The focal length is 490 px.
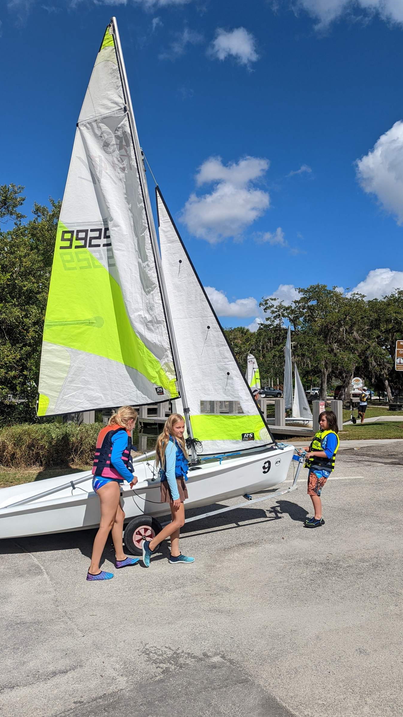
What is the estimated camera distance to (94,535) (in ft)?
20.6

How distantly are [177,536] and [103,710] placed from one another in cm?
242

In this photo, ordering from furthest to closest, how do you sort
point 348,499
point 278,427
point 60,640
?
point 278,427 > point 348,499 > point 60,640

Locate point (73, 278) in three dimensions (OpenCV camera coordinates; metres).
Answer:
(-1.70, -1.05, 6.50)

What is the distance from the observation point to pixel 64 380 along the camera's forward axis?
6.47 metres

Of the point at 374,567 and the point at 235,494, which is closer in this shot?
the point at 374,567

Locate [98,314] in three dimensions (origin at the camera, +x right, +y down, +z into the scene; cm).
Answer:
(-137, -58, 652)

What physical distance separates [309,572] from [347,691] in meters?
1.98

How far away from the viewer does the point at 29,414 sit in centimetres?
1267

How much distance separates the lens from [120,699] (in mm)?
2866

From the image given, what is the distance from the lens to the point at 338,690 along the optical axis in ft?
9.56

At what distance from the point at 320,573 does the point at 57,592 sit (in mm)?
2546

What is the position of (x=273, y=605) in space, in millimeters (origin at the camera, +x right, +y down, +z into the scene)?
(617, 2114, 4145)

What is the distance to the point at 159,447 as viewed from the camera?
5.09m

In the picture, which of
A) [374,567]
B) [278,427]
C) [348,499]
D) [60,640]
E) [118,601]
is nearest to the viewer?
[60,640]

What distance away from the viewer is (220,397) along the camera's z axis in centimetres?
649

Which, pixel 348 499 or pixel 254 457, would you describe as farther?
pixel 348 499

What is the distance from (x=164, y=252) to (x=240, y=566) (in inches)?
160

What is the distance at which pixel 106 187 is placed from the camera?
6554 millimetres

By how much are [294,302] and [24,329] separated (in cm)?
3118

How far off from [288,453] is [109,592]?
2768 millimetres

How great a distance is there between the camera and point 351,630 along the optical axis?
368 centimetres
